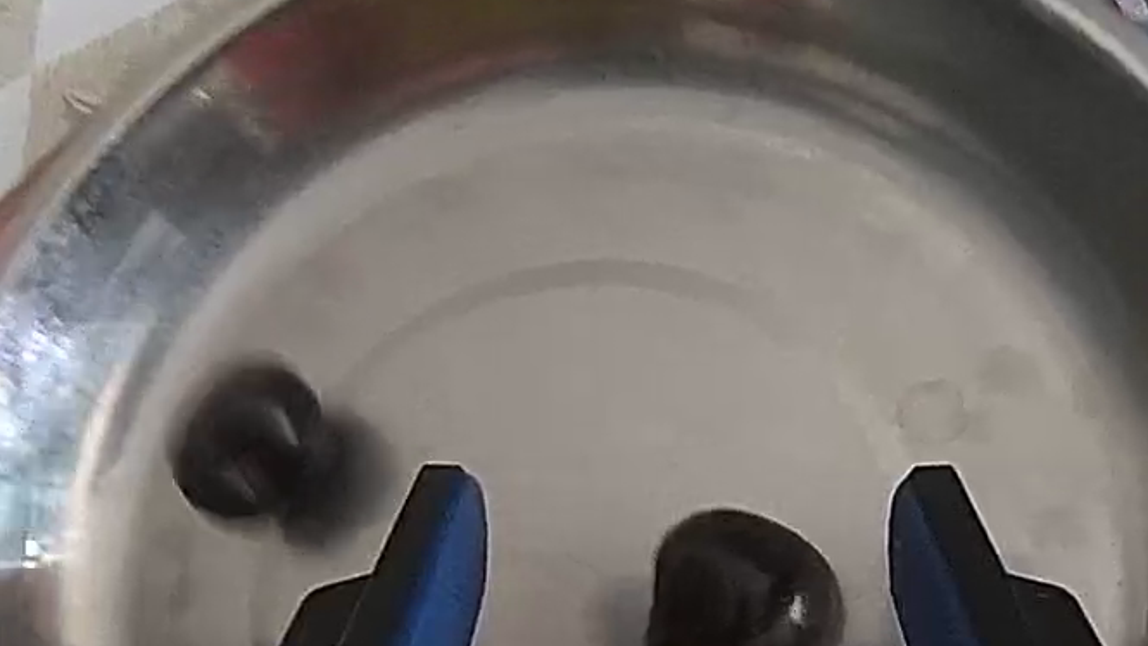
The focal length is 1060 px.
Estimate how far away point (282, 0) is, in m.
0.180
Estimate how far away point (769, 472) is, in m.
0.160
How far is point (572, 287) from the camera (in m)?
0.180
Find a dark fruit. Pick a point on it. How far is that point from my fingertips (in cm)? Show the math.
Where the fingertips would meet: pixel (686, 514), depth ~ 12.9 cm
Dark fruit: pixel (746, 598), depth ~ 13.3 cm
Ahead = object depth - fingertip depth = 13.3 - 12.9 = 0.4 cm
Right of the fingertips ~ 0.8 cm
Down from the fingertips ~ 1.3 cm
Total distance = sqrt(ahead**2 + right**2 + down**2) = sqrt(0.4**2 + 0.8**2 + 1.3**2) = 1.6 cm
